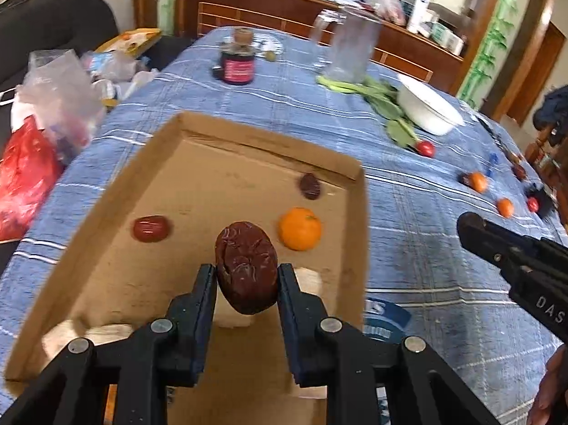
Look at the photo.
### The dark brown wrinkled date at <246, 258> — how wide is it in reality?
Around 2.4 cm.

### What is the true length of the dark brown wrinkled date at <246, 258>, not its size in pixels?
Around 4.0 cm.

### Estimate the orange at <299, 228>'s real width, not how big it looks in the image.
Around 3.5 cm.

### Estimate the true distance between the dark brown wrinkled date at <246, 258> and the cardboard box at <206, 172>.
Around 17.9 cm.

